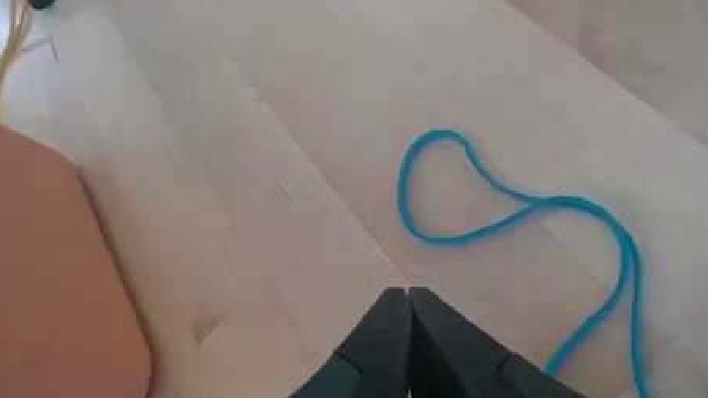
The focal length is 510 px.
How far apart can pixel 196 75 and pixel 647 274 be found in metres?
0.226

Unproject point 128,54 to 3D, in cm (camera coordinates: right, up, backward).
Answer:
(-13.4, 8.6, -31.1)

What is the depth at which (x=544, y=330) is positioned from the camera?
0.151 m

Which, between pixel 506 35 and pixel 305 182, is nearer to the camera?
pixel 506 35

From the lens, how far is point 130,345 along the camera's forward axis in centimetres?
22.4

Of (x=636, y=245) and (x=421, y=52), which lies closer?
(x=636, y=245)

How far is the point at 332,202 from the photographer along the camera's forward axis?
0.205m

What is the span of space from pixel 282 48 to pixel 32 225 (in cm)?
13.8

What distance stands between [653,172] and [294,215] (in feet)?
0.428

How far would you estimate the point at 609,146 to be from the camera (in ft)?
0.506

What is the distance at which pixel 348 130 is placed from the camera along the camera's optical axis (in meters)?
0.209

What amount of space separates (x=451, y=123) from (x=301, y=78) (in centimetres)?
7.8

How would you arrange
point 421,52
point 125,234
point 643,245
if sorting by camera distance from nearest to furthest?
1. point 643,245
2. point 421,52
3. point 125,234

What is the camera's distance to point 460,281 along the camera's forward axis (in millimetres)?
169

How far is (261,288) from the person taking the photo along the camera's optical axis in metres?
0.214

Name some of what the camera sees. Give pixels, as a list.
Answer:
- blue band (569, 202)

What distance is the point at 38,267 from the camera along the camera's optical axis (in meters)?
0.211

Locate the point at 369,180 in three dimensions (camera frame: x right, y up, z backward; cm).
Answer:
(0.6, 0.7, -19.8)
